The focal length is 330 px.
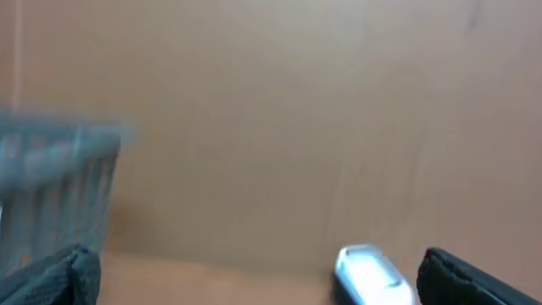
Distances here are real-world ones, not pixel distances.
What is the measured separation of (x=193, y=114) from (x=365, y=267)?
15.89 inches

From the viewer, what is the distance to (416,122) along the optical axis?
2.089 feet

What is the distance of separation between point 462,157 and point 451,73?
161 millimetres

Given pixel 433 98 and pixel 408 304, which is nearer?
pixel 408 304

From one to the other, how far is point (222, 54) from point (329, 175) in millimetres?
306

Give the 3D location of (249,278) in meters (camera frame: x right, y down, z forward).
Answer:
(-0.040, 0.225, 0.595)

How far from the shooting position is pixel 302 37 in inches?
23.81

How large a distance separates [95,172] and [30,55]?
0.426 metres

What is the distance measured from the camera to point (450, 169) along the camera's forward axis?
655 mm

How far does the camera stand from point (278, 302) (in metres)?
0.538

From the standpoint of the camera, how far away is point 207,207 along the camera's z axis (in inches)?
26.00

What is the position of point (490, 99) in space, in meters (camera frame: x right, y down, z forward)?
(0.405, -0.098, 0.632)

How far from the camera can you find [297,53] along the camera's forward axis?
24.01 inches

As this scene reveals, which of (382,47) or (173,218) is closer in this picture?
(382,47)

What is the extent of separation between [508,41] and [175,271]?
0.725 m

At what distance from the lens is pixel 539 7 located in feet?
1.982

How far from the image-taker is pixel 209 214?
0.663 metres

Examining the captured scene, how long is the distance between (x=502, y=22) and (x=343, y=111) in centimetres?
32.0

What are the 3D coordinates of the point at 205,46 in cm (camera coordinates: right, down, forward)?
(-12.3, -19.6, 60.6)

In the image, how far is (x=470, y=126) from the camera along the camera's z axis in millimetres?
641

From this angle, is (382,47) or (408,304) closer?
(408,304)
